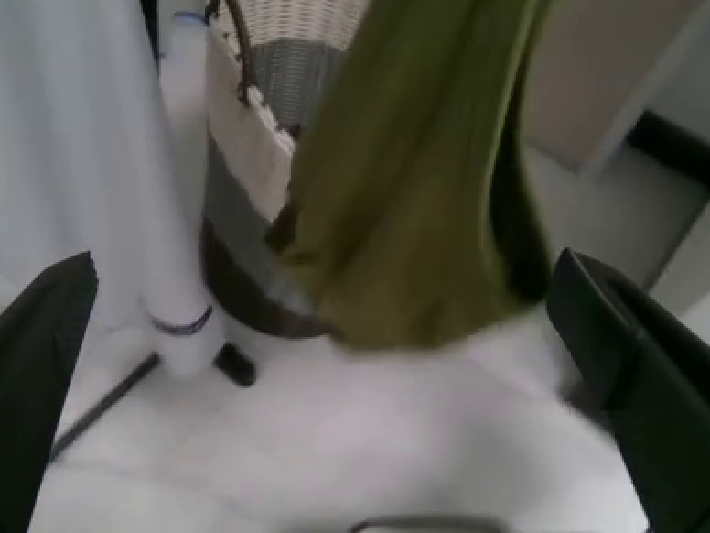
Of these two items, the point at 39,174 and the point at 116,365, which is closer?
the point at 39,174

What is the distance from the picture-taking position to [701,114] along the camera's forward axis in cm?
145.7

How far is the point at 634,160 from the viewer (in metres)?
1.51

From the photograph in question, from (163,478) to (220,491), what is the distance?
3.26 inches

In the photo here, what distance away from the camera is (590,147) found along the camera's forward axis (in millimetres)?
1430

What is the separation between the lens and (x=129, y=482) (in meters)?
0.79

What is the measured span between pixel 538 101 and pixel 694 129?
1.218ft

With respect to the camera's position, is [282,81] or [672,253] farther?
[672,253]

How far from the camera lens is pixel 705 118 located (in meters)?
1.46

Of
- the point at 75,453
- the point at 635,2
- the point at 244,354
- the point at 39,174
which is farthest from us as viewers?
the point at 635,2

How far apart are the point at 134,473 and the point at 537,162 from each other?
109.3 cm

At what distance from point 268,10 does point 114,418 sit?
2.175ft

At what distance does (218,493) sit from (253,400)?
154 millimetres

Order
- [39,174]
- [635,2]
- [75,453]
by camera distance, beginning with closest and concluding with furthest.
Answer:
[39,174] → [75,453] → [635,2]

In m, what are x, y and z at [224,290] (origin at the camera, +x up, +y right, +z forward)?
(-0.039, -0.215, 0.955)

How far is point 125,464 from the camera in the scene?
0.80 meters

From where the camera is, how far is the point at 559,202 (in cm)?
135.5

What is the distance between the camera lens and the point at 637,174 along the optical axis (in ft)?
4.84

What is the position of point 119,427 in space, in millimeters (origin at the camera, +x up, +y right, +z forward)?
(-238, -347, 833)

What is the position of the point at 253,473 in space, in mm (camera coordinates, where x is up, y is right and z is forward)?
(-302, -149, 846)

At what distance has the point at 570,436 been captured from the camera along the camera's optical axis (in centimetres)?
100.5

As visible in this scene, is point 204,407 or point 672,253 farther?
point 672,253

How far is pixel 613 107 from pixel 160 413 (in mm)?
1124
